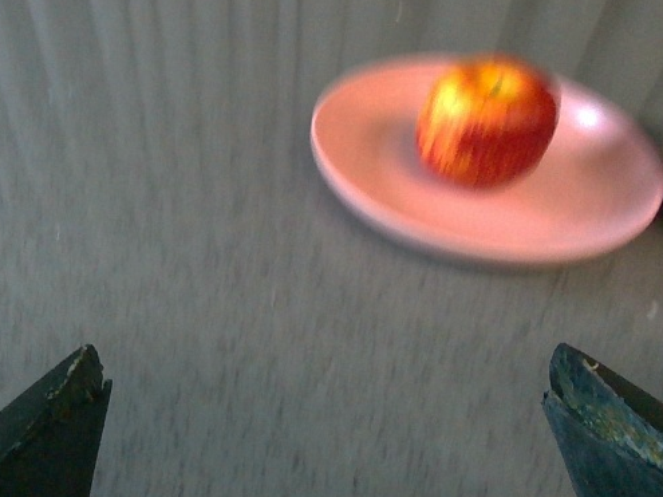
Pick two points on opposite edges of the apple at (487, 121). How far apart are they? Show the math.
Real span: about 6.7 cm
Endpoints: (430, 93), (544, 150)
Apparent span = sqrt((544 - 430)^2 + (150 - 93)^2) = 127 px
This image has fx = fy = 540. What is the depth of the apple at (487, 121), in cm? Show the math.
Depth = focal length * real span / apparent span = 540 * 6.7 / 127 = 28.5 cm
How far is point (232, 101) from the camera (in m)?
0.397
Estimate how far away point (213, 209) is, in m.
0.306
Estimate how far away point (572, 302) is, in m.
0.254
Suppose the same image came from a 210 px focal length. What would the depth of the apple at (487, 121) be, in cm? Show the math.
Depth = focal length * real span / apparent span = 210 * 6.7 / 127 = 11.1 cm
